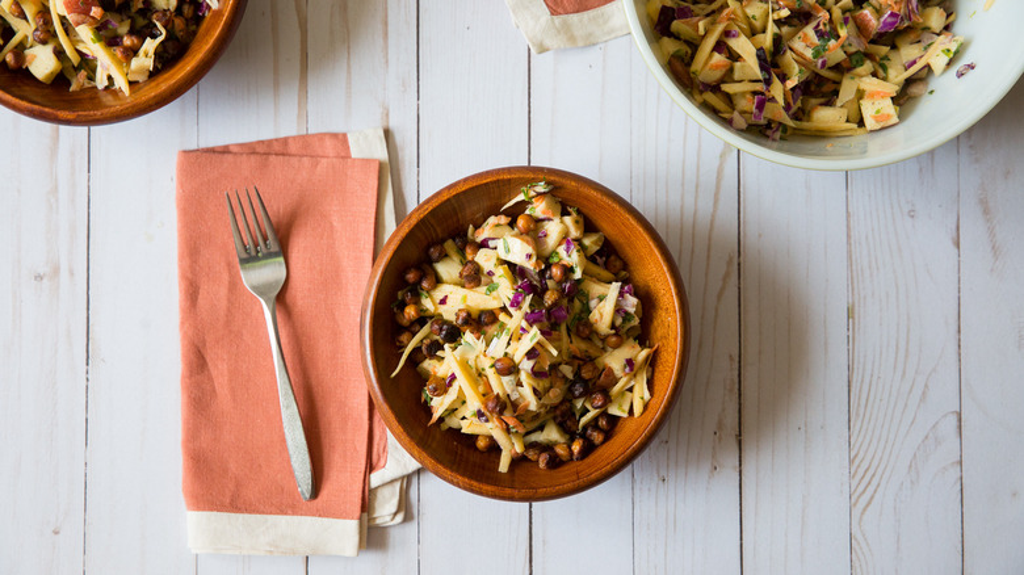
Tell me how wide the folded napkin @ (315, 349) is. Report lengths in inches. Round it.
4 in
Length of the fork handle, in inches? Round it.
5 in
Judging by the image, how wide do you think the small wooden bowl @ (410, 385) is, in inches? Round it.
7 in
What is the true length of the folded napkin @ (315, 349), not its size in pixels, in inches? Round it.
10 in
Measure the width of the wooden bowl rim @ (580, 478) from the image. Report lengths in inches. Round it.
7 in
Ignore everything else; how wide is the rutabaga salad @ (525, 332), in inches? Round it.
6 in
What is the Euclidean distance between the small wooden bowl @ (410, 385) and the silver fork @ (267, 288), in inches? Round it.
4 in
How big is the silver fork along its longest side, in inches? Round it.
8 in
